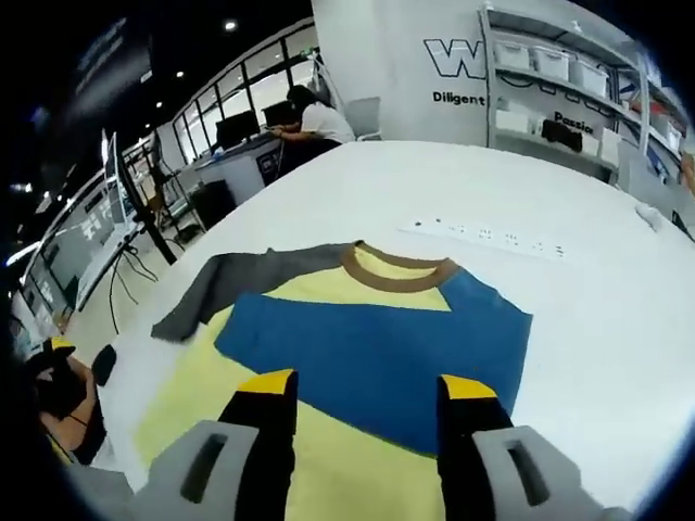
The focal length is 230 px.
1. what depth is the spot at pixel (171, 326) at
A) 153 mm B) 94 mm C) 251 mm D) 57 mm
C)
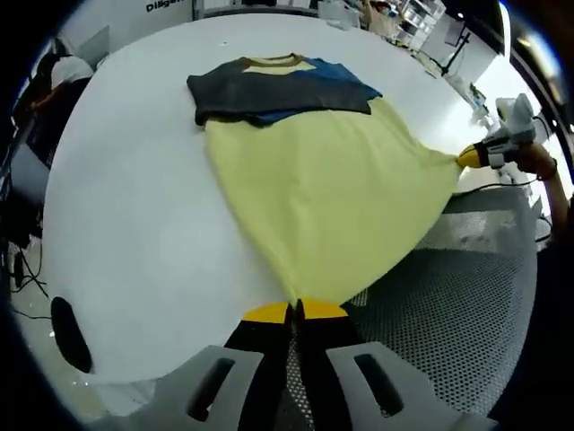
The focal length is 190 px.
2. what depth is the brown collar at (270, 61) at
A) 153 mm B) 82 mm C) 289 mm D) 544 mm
C)
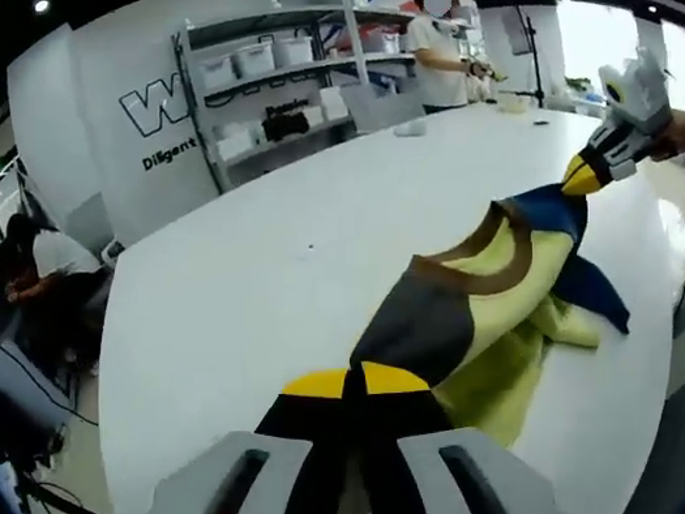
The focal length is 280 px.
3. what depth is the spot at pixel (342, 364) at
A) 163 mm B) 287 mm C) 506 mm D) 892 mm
B)
